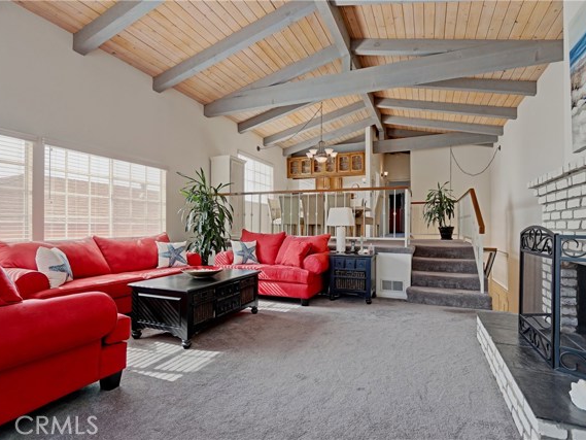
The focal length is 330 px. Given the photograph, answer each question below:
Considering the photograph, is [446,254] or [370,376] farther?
[446,254]

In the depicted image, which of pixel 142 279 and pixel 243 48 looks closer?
pixel 142 279

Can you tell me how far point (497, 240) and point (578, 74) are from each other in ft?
19.1

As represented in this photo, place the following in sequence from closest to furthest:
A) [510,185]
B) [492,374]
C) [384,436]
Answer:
[384,436], [492,374], [510,185]

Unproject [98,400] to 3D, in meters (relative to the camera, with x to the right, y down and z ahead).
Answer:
(-1.16, 1.08, 1.97)

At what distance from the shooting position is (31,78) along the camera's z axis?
144 inches

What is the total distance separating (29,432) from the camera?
1.67m

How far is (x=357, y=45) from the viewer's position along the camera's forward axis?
4877mm

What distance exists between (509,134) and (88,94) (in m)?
7.39

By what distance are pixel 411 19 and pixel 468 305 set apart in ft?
12.2

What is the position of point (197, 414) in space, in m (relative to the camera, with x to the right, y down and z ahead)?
(-0.53, 1.09, 1.83)

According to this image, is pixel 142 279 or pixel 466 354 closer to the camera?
pixel 466 354

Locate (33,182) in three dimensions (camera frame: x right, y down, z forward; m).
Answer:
(-2.94, -0.42, 3.74)

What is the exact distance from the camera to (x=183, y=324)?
2860 mm

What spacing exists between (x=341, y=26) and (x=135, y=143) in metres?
3.40

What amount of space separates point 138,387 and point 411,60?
4.89 meters

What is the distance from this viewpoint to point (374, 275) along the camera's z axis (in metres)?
4.91

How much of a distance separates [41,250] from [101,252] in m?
0.84

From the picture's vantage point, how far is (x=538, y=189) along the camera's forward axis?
290 centimetres

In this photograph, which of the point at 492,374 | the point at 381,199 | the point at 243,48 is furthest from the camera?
the point at 381,199

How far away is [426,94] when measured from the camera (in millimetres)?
6356

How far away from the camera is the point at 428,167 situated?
9.11 metres

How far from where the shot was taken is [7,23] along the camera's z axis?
3415 mm
